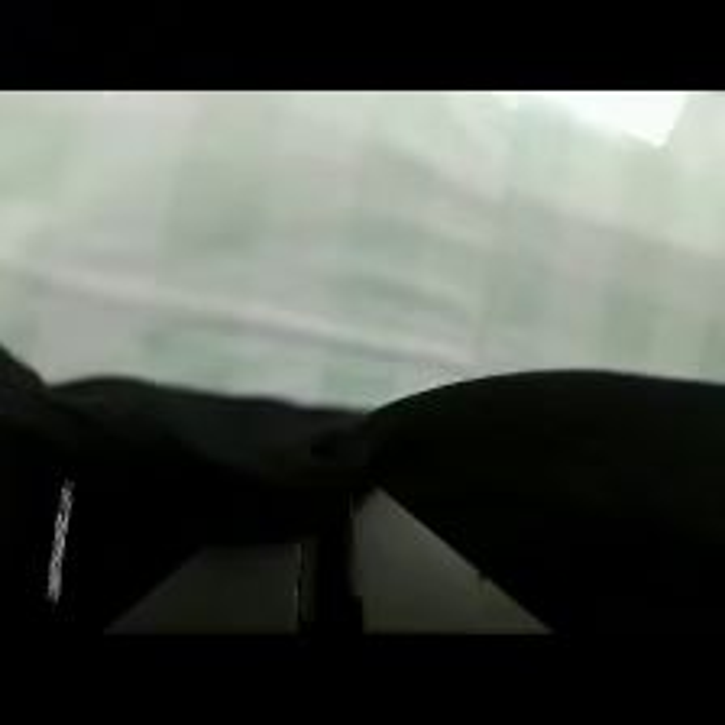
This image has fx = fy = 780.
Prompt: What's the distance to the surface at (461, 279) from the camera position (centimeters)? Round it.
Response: Approximately 37 cm

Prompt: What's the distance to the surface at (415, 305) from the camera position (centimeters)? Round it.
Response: Approximately 36 cm

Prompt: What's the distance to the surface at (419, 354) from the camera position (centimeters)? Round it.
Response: Approximately 36 cm

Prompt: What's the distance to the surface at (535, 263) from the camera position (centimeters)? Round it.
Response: Approximately 39 cm

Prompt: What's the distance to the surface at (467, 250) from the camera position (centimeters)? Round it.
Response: Approximately 37 cm

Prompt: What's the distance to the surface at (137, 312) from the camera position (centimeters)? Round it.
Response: Approximately 31 cm

